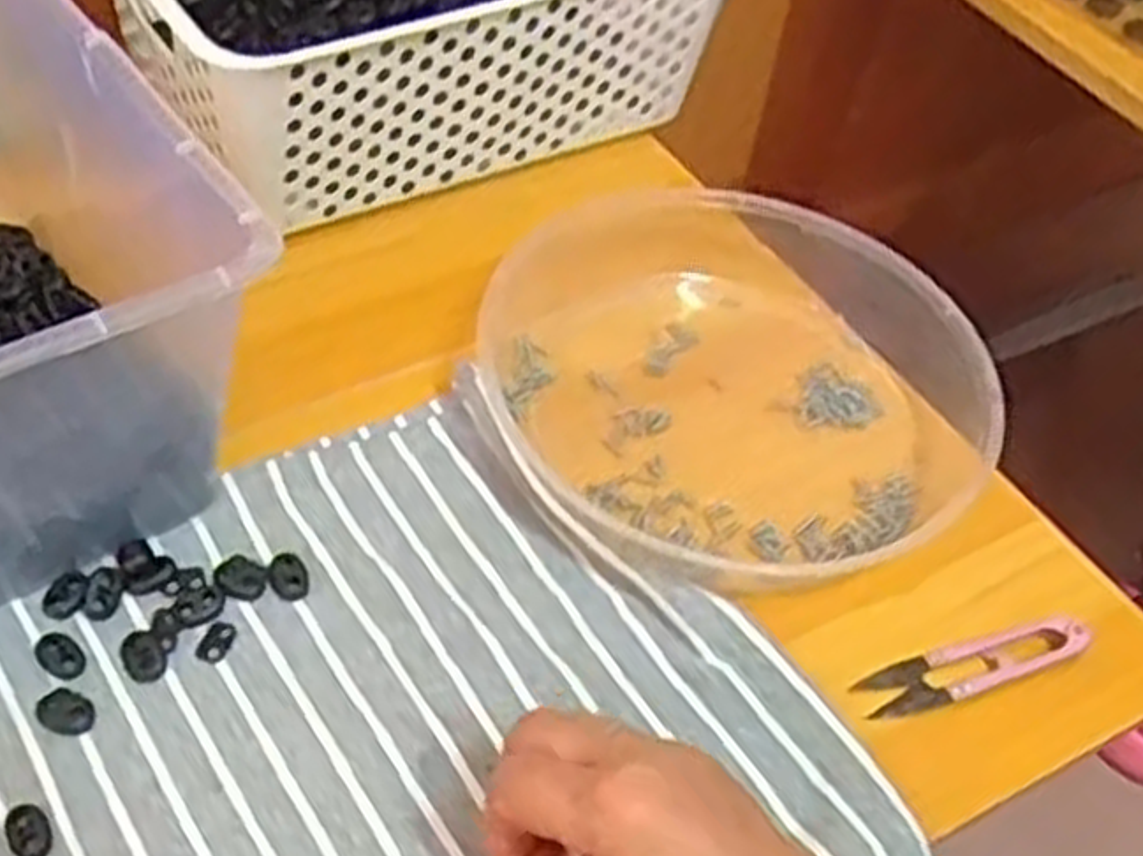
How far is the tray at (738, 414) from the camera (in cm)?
59.1
